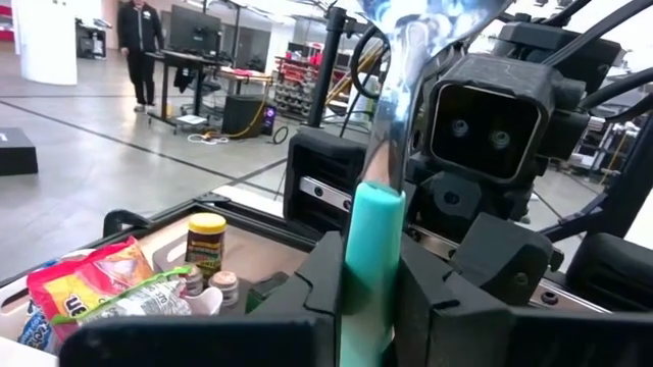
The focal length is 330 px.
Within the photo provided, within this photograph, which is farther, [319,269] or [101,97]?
[101,97]

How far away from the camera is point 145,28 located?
4.116 m

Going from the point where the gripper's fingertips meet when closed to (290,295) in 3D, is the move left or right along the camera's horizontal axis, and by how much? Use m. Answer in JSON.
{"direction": "left", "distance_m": 0.018}

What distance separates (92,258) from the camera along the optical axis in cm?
33.5

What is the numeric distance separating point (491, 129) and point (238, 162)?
4.057 meters

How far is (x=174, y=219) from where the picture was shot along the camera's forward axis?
66.6cm

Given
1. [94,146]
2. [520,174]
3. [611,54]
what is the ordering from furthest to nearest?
[94,146] > [611,54] > [520,174]

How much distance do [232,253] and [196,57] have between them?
14.698 ft

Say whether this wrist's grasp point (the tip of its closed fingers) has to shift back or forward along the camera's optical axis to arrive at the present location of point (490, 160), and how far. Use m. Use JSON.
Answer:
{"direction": "forward", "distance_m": 0.043}

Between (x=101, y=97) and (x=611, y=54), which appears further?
(x=101, y=97)

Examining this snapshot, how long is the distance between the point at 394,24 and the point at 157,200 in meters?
2.998

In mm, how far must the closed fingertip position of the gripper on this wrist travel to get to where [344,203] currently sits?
72

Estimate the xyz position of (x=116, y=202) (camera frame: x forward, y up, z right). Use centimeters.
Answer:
(252.7, -12.2, -163.8)

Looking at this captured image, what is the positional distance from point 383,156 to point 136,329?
0.203 feet

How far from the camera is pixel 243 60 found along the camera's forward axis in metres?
5.412

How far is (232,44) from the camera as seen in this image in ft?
17.462

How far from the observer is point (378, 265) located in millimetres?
82

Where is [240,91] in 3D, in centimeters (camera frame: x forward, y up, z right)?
(556.7, 161.0, -150.5)

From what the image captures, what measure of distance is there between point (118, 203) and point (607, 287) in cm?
294.6

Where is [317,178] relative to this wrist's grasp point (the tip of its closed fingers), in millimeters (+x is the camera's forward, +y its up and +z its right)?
(81, 23, -17)

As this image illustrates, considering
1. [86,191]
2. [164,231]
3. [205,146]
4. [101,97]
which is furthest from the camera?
[101,97]

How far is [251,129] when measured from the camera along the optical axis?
534.1cm

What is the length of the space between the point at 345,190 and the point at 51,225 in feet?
8.552

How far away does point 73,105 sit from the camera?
4.463 metres

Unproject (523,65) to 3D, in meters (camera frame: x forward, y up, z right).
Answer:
(0.148, 0.055, 0.088)

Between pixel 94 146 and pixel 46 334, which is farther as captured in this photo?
pixel 94 146

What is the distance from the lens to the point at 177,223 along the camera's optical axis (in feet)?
2.164
